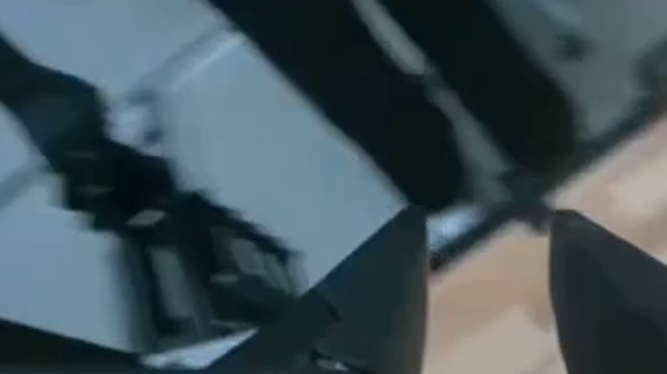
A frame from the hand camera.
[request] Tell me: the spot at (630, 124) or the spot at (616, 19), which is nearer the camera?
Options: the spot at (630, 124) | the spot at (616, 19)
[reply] the spot at (630, 124)
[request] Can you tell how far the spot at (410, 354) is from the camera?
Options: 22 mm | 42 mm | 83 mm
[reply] 83 mm
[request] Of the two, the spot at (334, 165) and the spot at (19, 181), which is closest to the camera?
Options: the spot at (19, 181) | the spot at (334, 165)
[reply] the spot at (334, 165)
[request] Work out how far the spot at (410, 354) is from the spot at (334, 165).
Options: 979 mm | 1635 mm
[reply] 1635 mm
